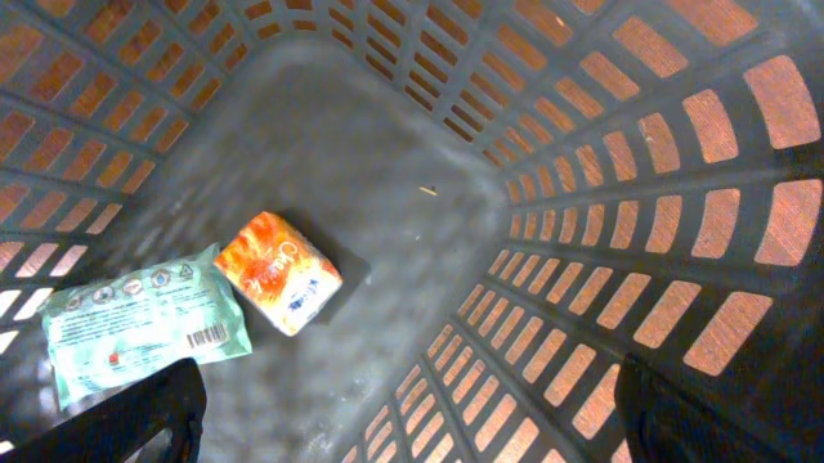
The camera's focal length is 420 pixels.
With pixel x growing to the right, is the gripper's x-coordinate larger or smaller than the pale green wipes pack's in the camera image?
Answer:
larger
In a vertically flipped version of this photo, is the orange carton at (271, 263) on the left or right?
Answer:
left
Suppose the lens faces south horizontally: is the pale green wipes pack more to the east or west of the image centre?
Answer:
east
